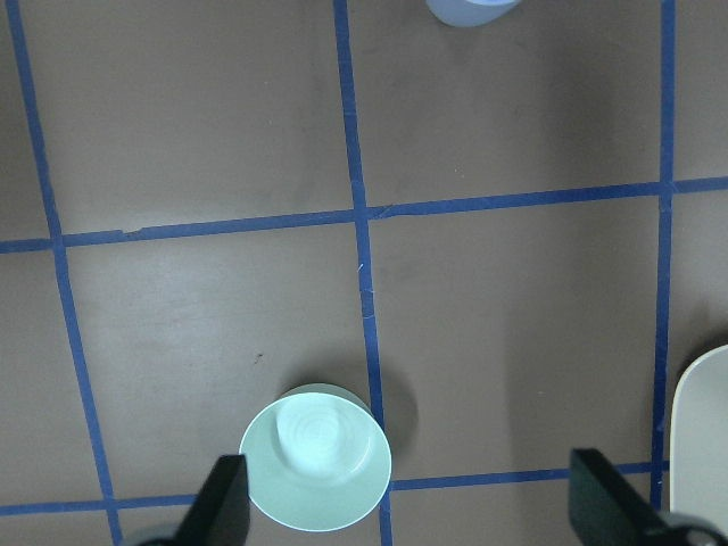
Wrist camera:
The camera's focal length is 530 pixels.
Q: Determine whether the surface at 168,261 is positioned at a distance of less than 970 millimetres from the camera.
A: yes
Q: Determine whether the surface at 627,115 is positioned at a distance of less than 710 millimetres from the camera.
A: yes
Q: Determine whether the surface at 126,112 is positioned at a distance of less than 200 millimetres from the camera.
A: no
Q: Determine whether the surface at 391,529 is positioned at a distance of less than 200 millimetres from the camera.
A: no
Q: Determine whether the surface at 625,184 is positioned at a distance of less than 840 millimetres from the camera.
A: yes
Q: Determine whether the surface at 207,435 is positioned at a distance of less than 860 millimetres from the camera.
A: yes
